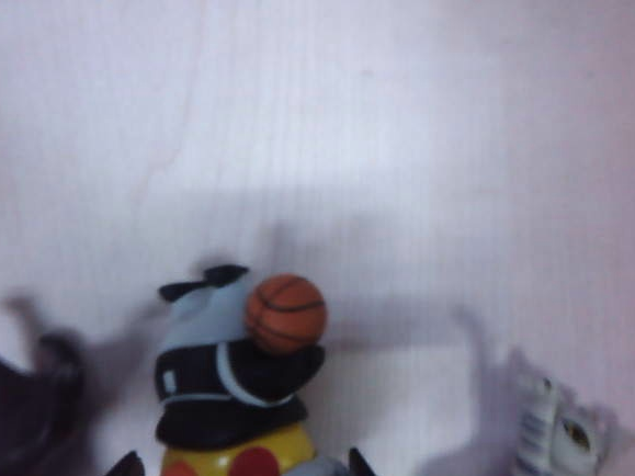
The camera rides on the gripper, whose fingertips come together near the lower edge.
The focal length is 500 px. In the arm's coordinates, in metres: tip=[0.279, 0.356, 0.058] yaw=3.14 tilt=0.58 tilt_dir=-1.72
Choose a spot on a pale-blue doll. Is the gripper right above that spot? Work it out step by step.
Pale-blue doll: pixel (236, 407)
Spot straight below the gripper: (248, 455)
Offset right in the picture ≈ -0.002 m
Offset up in the picture ≈ 0.011 m
Picture right, in the arm's axes = (cos(yaw), sin(yaw)) = (cos(3.14), sin(3.14)) = (-1.000, 0.002)
Picture up, in the arm's axes = (-sin(yaw), cos(yaw)) = (-0.002, -1.000)
Move = offset right × picture right + offset up × picture up = -0.002 × (-1.000, 0.002) + 0.011 × (-0.002, -1.000) = (0.002, -0.011) m
Target = tip + move = (0.279, 0.356) + (0.002, -0.011) = (0.281, 0.345) m
Length of the move = √(0.002² + (-0.011)²) = 0.011 m
Lined up (within 0.02 m)? 0.011 < 0.02, so yes
